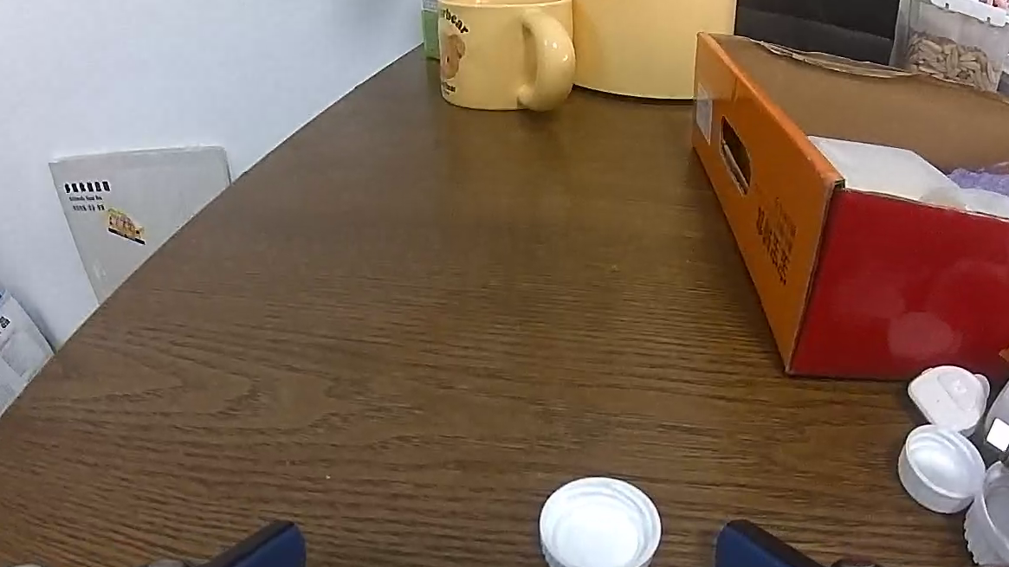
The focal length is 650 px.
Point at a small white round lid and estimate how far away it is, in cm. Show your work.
Location: (600, 529)
Endpoints: (538, 526), (658, 540)
Apparent size = √((658 − 538)² + (540 − 526)²) = 121 px
Physical size ≈ 3.0 cm
Distance = focal length × physical size ÷ apparent size = 650 × 3.0 ÷ 121 = 16.1 cm
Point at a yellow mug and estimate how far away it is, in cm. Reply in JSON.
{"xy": [504, 41], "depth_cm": 38.2}
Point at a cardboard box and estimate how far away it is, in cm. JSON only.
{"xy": [869, 286], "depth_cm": 17.7}
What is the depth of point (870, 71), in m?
0.325
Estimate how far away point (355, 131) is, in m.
0.397
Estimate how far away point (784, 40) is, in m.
0.500
